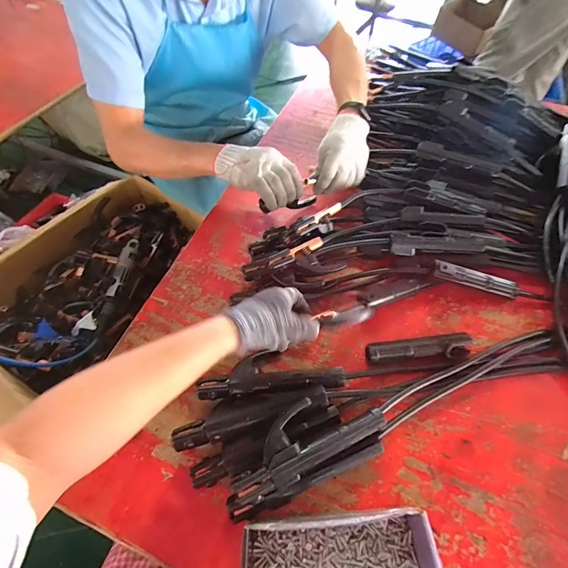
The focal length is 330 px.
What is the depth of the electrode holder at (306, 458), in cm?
40.2
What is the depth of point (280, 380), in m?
0.44
